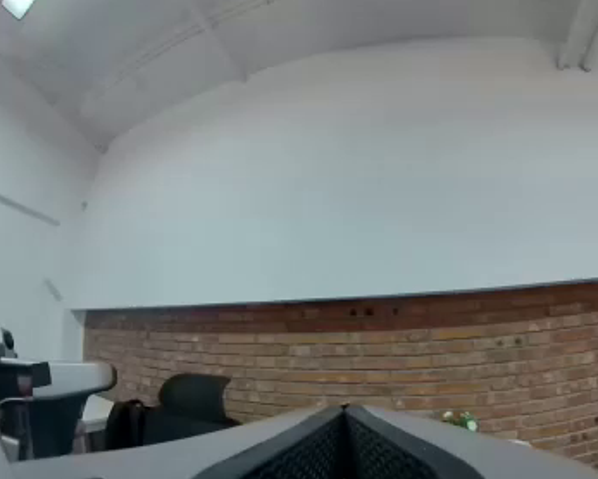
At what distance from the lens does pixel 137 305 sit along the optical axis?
4.912ft

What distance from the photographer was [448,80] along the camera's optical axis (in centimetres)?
121.9

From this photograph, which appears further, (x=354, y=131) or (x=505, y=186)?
(x=354, y=131)

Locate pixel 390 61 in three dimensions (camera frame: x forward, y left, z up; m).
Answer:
(1.422, -0.516, 1.133)

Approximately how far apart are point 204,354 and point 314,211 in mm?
986

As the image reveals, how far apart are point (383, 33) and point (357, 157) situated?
1.03 m

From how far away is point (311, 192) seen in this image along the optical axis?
127.1cm

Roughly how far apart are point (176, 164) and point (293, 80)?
38.07 inches

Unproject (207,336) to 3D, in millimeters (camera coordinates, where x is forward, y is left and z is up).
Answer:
(1397, 526, -529)

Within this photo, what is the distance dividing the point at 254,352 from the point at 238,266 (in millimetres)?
440

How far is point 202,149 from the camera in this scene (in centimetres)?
173.5

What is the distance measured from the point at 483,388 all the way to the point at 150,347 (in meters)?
1.89

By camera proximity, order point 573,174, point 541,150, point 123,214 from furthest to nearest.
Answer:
point 123,214, point 541,150, point 573,174

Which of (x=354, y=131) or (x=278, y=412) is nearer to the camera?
(x=278, y=412)

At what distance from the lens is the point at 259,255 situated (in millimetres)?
1259

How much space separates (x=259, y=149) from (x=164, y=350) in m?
1.34

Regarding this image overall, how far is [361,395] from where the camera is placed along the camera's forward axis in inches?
38.57

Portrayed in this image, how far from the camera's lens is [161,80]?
1.88 m

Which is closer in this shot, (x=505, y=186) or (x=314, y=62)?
(x=505, y=186)

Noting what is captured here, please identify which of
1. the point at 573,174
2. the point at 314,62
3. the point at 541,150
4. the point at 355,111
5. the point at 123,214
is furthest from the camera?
the point at 123,214

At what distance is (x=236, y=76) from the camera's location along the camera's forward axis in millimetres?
1864

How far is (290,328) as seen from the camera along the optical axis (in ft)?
4.01

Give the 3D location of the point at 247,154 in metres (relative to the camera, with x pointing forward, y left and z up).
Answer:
(1.540, 0.309, 0.500)
